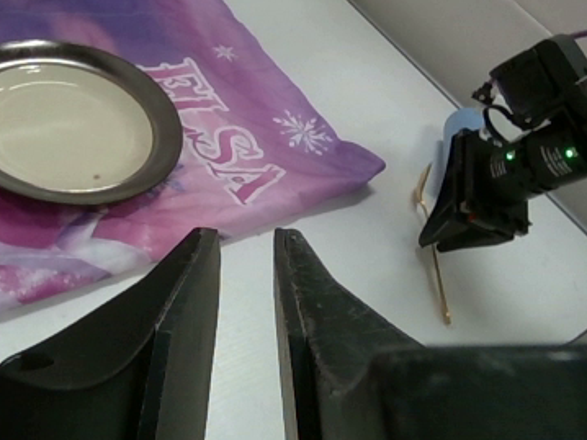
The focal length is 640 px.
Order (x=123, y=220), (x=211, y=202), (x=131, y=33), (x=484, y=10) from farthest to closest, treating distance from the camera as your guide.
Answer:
1. (x=484, y=10)
2. (x=131, y=33)
3. (x=211, y=202)
4. (x=123, y=220)

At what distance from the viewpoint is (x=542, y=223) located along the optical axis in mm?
819

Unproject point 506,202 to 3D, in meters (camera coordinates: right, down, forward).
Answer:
(0.201, -0.018, 0.613)

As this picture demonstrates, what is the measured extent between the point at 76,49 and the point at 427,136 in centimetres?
45.9

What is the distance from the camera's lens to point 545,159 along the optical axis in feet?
1.822

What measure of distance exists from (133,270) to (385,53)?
23.09 inches

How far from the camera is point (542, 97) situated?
0.539 metres

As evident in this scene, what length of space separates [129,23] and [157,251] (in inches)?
13.60

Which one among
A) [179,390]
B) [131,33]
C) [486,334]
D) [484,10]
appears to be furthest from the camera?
[484,10]

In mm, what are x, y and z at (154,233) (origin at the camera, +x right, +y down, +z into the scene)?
(-119, 11, 544)

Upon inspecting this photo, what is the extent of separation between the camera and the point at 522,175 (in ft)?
1.899

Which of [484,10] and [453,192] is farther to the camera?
[484,10]

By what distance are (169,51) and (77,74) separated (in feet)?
0.449

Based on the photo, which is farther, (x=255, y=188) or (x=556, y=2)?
(x=556, y=2)

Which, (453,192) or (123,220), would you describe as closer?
(123,220)

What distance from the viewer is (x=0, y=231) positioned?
0.499m

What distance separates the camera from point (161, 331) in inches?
3.39

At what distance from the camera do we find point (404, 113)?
867 millimetres

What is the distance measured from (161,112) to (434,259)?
12.79 inches

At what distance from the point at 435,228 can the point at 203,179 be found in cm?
23.9

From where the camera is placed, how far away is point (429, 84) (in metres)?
0.946

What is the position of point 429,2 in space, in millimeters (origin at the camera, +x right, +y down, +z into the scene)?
(214, -344, 994)

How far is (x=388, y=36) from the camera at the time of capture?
103.4 centimetres
